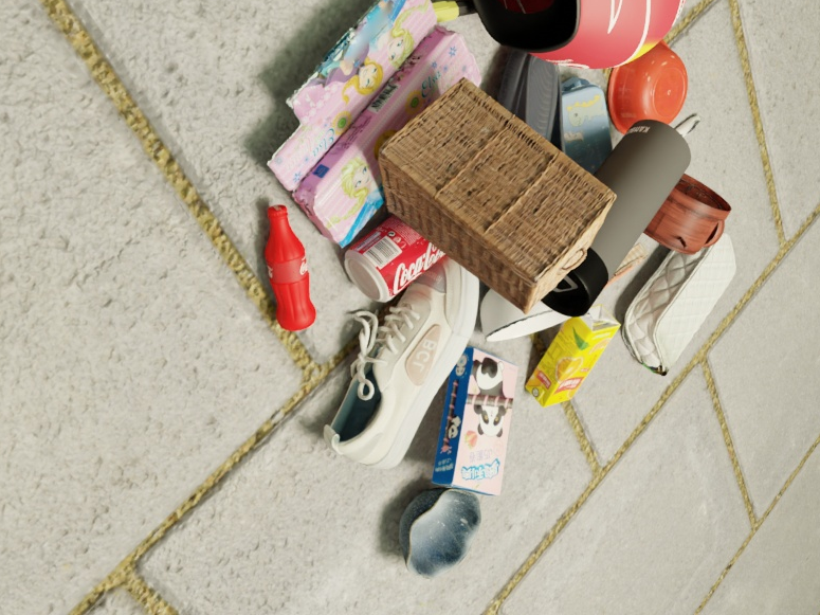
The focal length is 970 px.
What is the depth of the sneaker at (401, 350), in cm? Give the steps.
Edge pixels: (451, 259), (340, 455)
Real size across the line of sight ≈ 22.9 cm
Size in the image = √((451 − 340)² + (455 − 259)²) = 225 px
Distance = focal length × real size ÷ size in the image = 970 × 22.9 ÷ 225 = 98.7 cm
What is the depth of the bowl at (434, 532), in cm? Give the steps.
Edge pixels: (434, 487), (434, 576)
Real size across the line of sight ≈ 10.1 cm
Size in the image = 576 − 487 = 89 px
Distance = focal length × real size ÷ size in the image = 970 × 10.1 ÷ 89 = 110.1 cm
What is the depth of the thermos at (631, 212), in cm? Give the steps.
Edge pixels: (694, 115), (559, 313)
Real size across the line of sight ≈ 26.3 cm
Size in the image = √((694 − 559)² + (313 − 115)²) = 240 px
Distance = focal length × real size ÷ size in the image = 970 × 26.3 ÷ 240 = 106.3 cm
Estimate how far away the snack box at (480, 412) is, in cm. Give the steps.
Edge pixels: (485, 351), (463, 490)
Real size across the line of sight ≈ 16.0 cm
Size in the image = √((485 − 463)² + (490 − 351)²) = 141 px
Distance = focal length × real size ÷ size in the image = 970 × 16.0 ÷ 141 = 110.1 cm
